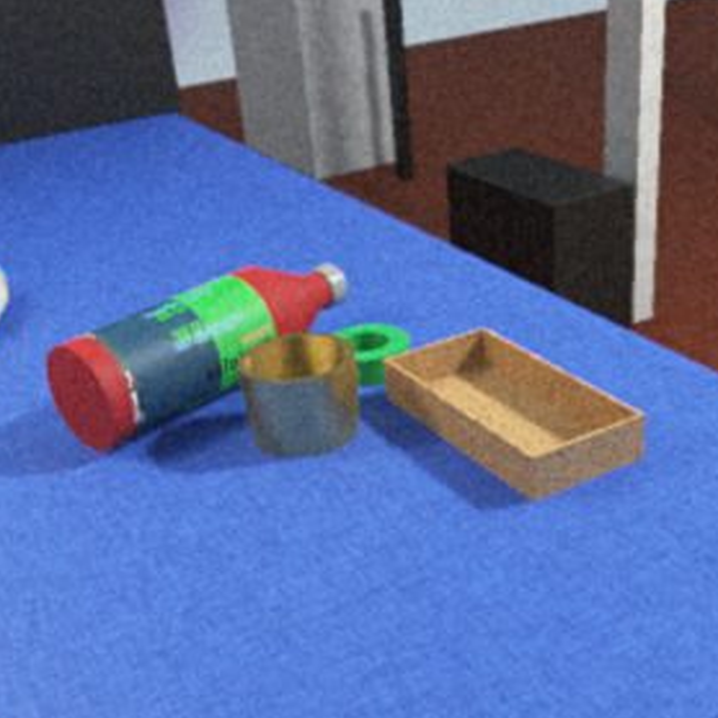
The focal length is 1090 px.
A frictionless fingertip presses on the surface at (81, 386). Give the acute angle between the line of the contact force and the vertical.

~90 degrees

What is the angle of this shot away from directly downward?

~65 degrees

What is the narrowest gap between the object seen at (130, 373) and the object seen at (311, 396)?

~2.7 cm

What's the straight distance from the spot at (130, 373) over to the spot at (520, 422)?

~22.7 cm

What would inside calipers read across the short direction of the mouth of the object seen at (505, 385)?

~7.0 cm

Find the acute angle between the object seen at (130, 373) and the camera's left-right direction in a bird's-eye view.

~46 degrees

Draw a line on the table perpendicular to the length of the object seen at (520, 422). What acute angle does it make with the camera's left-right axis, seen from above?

~26 degrees

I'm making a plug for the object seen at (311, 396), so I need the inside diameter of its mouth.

~5.9 cm

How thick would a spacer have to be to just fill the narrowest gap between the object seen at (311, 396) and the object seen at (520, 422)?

~2.6 cm

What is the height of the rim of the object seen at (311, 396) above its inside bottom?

~4.0 cm

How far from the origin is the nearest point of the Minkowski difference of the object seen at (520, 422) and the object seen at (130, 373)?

~7.3 cm

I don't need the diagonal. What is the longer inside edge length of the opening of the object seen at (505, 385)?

~14.8 cm

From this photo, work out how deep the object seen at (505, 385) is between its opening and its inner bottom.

~2.5 cm

